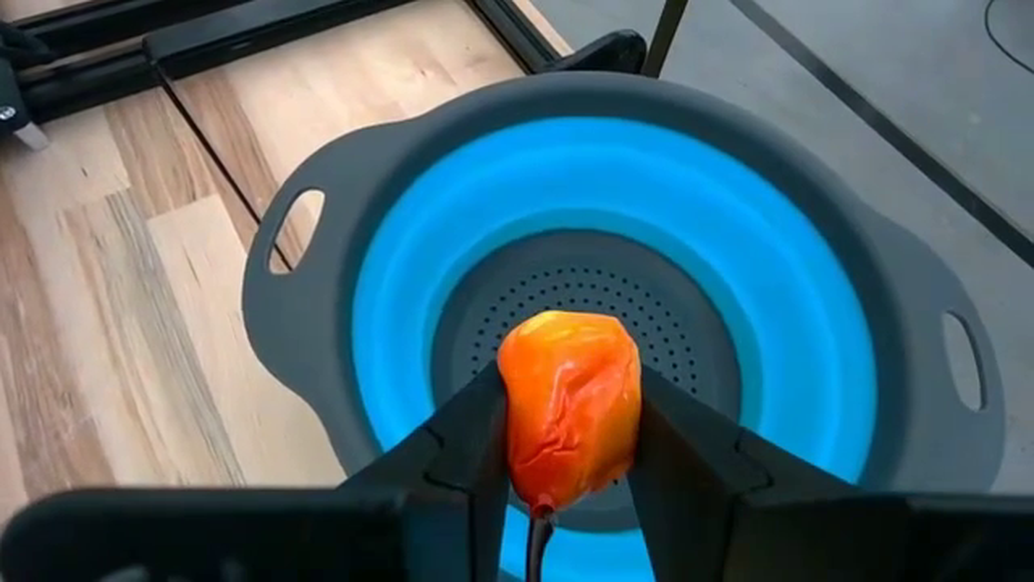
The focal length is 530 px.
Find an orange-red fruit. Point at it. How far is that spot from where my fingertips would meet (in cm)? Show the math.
Where the fingertips would meet: pixel (570, 385), depth ≈ 10.9 cm
Orange-red fruit: pixel (569, 353), depth ≈ 9.1 cm
Ahead = object depth - fingertip depth = 9.1 - 10.9 = -1.8 cm
Right of the fingertips ≈ -0.2 cm
Down from the fingertips ≈ -0.9 cm
Distance = √(ahead² + right² + down²) = √((-1.8)² + (-0.2)² + (-0.9)²) = 2.0 cm
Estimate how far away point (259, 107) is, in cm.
36.2
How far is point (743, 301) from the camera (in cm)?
23.3
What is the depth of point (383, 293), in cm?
19.2
